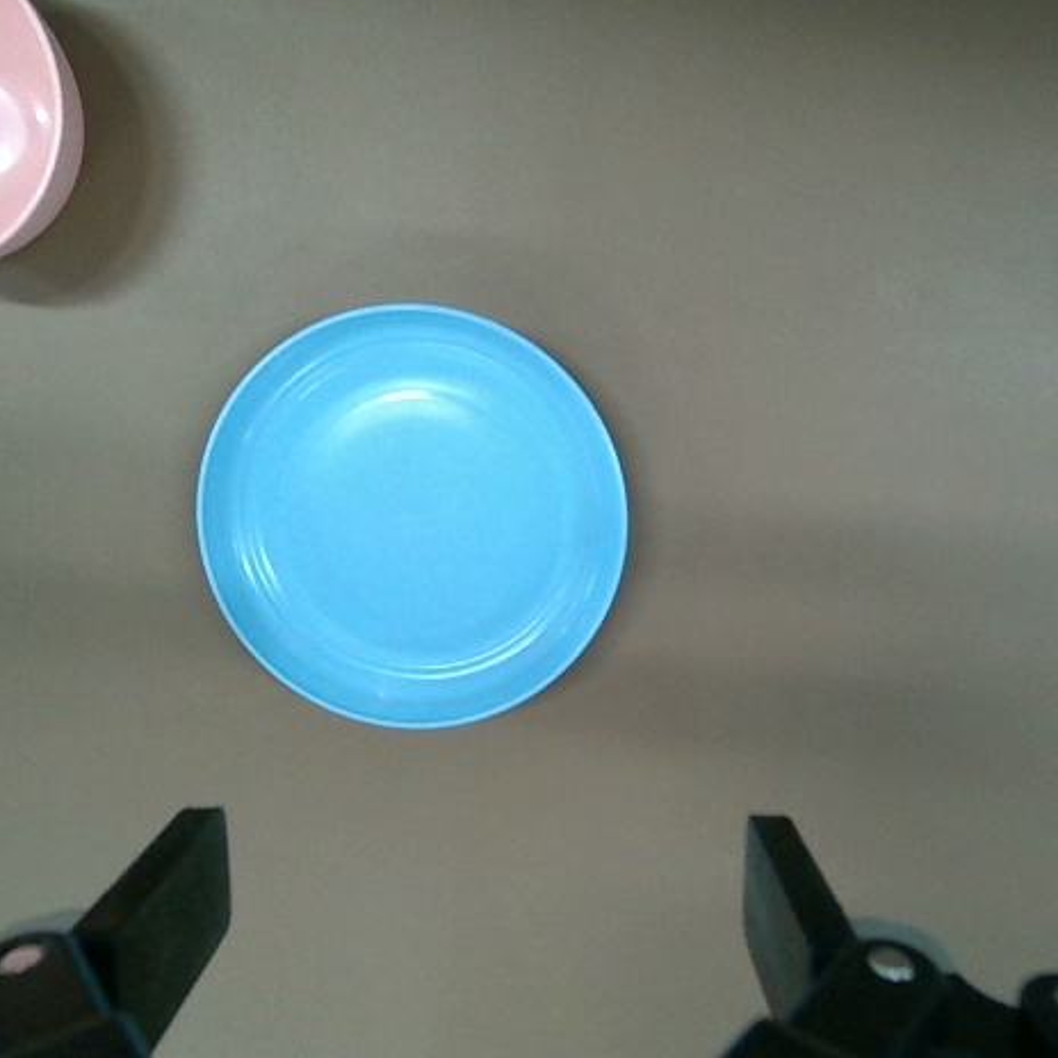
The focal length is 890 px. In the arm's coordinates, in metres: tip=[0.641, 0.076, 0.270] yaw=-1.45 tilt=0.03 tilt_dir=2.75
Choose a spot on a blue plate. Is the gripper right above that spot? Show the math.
Blue plate: at (411, 518)
Going straight down, the gripper lands at: (533, 559)
Gap right in the picture ≈ -0.058 m
Gap up in the picture ≈ 0.021 m
Picture right, in the arm's axes = (cos(yaw), sin(yaw)) = (cos(-1.45), sin(-1.45)) = (0.121, -0.993)
Picture up, in the arm's axes = (-sin(yaw), cos(yaw)) = (0.993, 0.121)
Move = gap right × picture right + gap up × picture up = -0.058 × (0.121, -0.993) + 0.021 × (0.993, 0.121) = (0.014, 0.060) m
New position = tip + move = (0.641, 0.076) + (0.014, 0.060) = (0.655, 0.136) m
Length of the move = √(0.014² + 0.060²) = 0.062 m
Lined up (within 0.02 m)? 0.062 ≥ 0.02, so no
